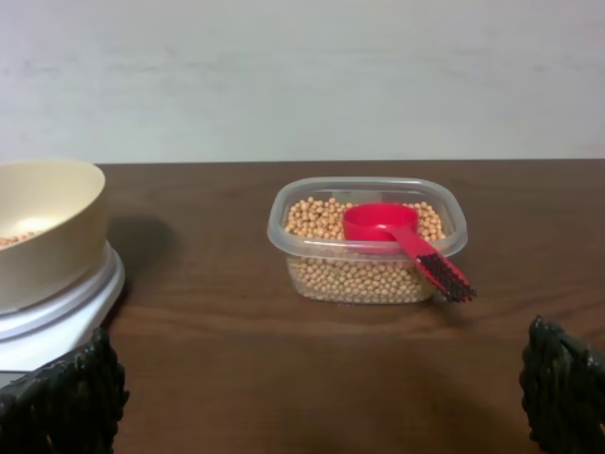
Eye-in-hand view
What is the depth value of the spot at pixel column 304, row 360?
It's 0.302 m away.
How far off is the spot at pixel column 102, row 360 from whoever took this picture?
0.092 m, roughly.
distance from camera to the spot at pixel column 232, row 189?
0.545 m.
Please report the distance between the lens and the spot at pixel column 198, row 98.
Roughly 0.577 m from the viewpoint.
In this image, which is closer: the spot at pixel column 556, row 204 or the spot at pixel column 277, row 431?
The spot at pixel column 277, row 431 is closest.
